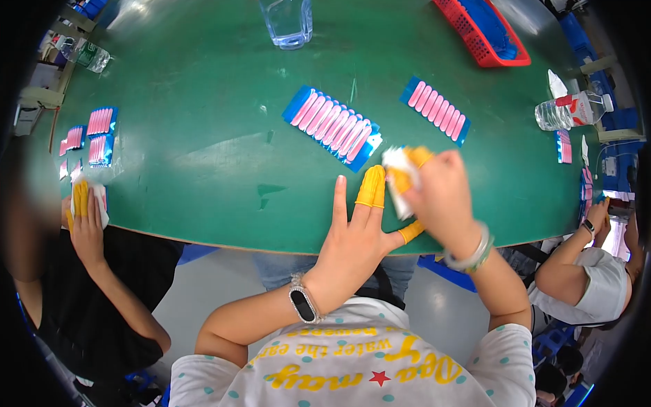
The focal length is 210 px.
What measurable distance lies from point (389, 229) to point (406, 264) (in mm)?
245

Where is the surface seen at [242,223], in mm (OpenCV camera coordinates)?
(-112, 27, 271)

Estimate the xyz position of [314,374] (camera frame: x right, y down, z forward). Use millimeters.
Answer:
(-13, 183, 173)

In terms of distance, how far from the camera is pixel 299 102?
0.836 feet

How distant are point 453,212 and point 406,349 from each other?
0.169 meters

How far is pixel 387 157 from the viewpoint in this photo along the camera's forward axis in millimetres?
257

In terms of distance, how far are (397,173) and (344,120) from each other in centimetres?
9.2

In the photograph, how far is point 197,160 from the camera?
10.32 inches

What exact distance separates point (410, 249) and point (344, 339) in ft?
0.490

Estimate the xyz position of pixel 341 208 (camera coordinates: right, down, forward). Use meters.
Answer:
(0.018, 0.006, 0.242)

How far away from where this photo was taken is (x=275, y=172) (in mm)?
265

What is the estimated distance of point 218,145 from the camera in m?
0.261

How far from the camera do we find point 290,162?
26.4 centimetres

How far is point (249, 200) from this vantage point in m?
0.267

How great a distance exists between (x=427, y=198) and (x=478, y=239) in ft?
0.297

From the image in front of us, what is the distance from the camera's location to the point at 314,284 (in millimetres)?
228

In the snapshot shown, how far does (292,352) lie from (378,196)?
0.216 m

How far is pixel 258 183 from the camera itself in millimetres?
266
